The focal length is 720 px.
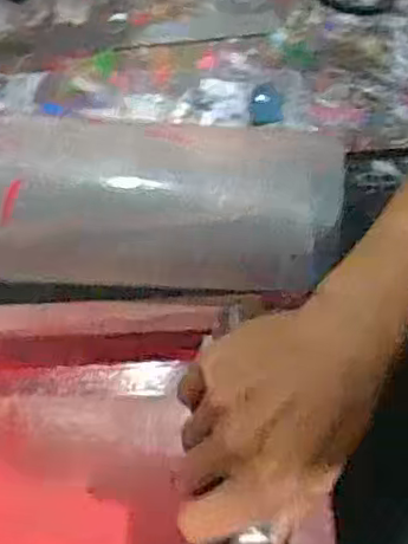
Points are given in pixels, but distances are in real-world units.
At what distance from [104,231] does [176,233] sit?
4.8 cm

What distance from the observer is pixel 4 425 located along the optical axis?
50.9 cm

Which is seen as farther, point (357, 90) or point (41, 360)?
point (357, 90)

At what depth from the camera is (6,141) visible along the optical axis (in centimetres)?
47.6

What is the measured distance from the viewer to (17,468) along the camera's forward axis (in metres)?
0.498

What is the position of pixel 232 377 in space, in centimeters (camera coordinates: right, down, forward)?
(1.4, 5.0, 36.3)

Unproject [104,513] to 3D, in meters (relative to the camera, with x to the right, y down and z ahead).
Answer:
(-0.061, 0.148, 0.479)

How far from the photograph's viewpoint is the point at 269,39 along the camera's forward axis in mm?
625

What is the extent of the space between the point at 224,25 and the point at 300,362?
0.387m

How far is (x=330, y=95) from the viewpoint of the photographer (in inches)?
23.21

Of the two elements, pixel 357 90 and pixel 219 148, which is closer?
pixel 219 148

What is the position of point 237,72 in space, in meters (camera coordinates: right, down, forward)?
(0.029, -0.175, 0.611)

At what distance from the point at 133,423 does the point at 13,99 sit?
304mm

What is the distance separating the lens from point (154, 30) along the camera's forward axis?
644 millimetres

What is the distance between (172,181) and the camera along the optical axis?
1.582 feet

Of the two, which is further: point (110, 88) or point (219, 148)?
point (110, 88)

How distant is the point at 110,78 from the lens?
2.049 feet

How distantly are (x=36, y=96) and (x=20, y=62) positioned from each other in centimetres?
4.8

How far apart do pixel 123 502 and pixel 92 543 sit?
0.094 ft

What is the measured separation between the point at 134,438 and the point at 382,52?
37.5cm

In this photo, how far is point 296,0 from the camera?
637 millimetres
